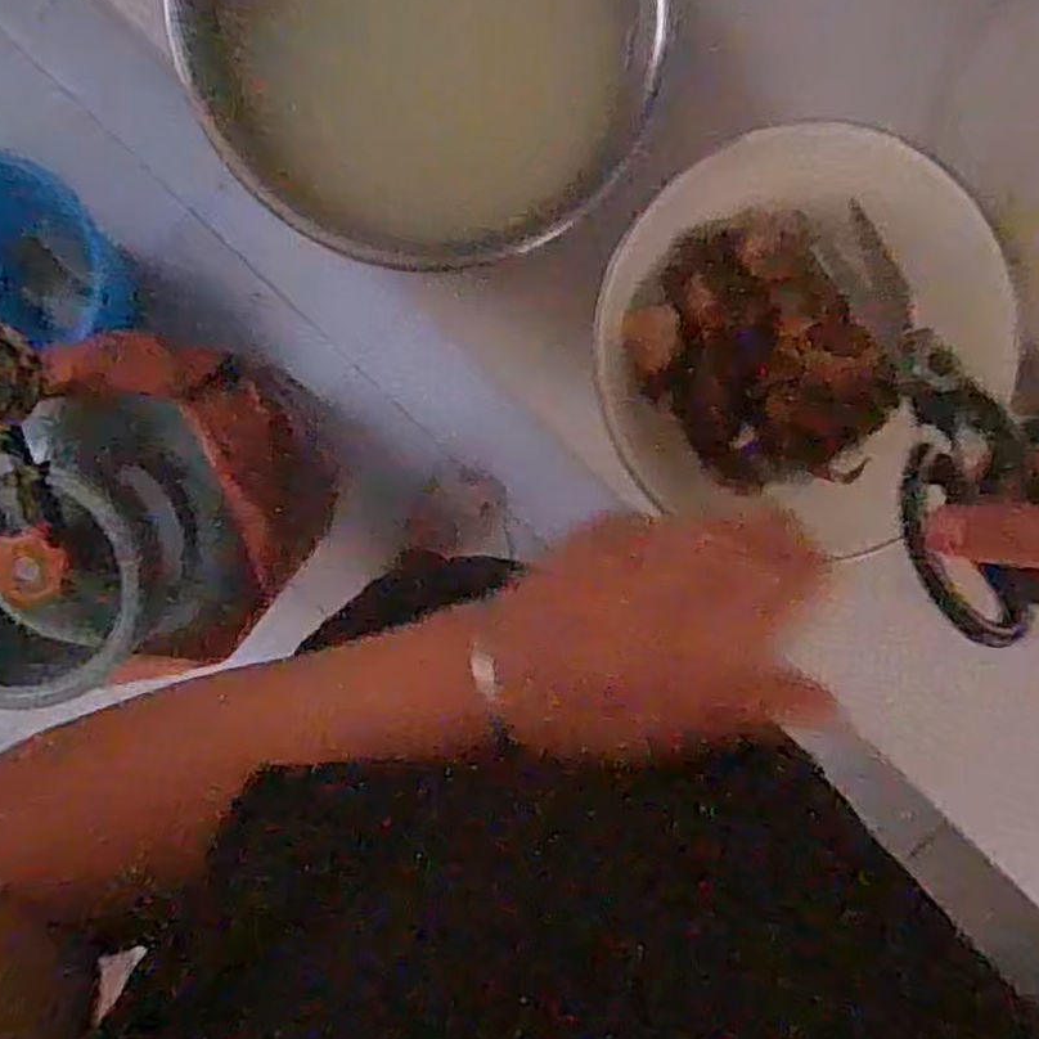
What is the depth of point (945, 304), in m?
0.44
